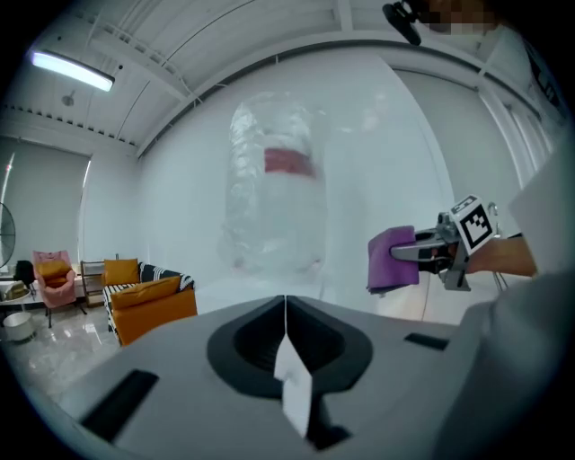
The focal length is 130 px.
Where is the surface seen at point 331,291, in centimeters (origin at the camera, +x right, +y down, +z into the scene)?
(24.0, 32.7, 66.5)

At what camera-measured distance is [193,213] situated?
1020 mm

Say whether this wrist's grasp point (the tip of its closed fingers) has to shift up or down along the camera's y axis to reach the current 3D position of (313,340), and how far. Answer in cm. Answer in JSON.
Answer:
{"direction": "down", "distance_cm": 1.8}

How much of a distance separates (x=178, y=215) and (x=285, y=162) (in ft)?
4.438

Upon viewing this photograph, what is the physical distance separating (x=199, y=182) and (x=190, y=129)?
2.921ft

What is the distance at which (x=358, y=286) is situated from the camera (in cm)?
62.0

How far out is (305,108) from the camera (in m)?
0.296

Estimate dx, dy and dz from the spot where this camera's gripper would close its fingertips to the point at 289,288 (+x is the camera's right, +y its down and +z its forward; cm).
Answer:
(-0.2, 6.3, 14.5)

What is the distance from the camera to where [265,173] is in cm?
24.4

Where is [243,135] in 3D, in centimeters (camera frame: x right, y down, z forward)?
(-9.6, -21.2, 25.7)

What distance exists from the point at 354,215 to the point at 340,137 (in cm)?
46.7

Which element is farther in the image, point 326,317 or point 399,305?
point 399,305

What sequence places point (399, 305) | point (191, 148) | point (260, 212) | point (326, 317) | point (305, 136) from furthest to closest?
point (191, 148), point (399, 305), point (305, 136), point (260, 212), point (326, 317)

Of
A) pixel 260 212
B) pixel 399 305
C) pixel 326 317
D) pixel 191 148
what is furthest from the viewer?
pixel 191 148

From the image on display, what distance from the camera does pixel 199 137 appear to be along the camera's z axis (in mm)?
1089

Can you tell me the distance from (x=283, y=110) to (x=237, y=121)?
4.54 inches

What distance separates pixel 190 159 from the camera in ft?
3.621

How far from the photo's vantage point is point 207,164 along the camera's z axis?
100.3cm

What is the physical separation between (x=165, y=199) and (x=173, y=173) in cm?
31.2

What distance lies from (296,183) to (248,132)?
16.2 centimetres

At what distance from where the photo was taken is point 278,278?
277 mm

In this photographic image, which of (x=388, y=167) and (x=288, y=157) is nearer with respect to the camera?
(x=288, y=157)

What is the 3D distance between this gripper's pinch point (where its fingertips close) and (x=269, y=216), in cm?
16.5

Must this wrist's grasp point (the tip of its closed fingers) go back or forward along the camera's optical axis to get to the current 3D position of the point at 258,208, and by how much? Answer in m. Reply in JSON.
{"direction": "forward", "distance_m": 0.138}

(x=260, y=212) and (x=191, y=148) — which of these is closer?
(x=260, y=212)

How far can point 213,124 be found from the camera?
1031 millimetres

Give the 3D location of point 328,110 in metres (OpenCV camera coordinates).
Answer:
(0.271, -0.781, 0.691)
